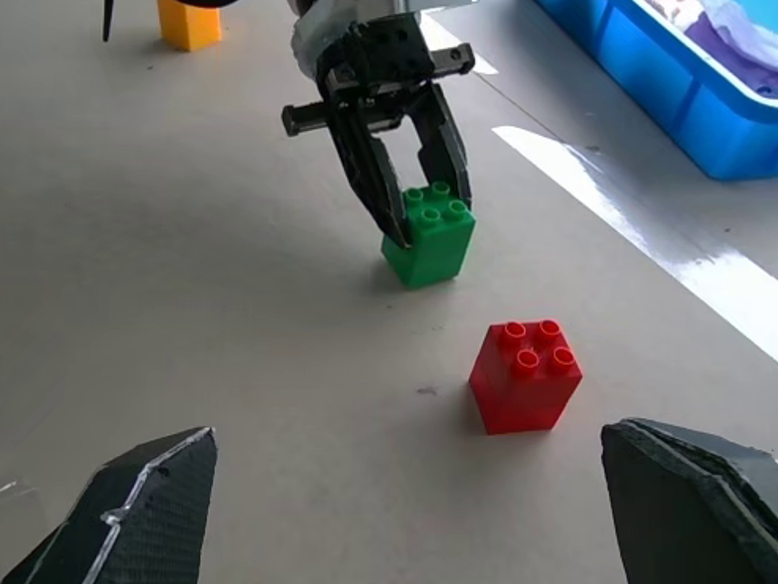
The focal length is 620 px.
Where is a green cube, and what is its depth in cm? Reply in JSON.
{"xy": [442, 224], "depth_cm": 29.7}
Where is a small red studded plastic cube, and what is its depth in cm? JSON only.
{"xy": [527, 374], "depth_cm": 23.9}
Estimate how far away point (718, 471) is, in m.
0.07
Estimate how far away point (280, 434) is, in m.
0.25
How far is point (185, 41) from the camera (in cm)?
43.8
